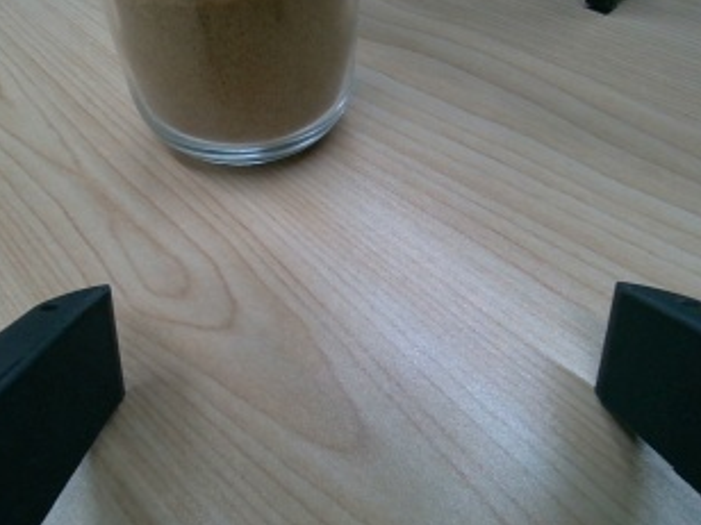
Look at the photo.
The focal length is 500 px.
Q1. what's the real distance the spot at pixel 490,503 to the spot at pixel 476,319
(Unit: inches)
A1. 1.3 inches

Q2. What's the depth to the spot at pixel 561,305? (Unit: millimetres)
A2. 103 millimetres

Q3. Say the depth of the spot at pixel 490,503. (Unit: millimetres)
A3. 80 millimetres

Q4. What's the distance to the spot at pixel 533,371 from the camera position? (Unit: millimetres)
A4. 93 millimetres

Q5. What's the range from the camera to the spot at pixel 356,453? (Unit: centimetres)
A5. 8.3 centimetres

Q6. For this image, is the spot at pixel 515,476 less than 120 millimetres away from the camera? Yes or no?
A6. Yes

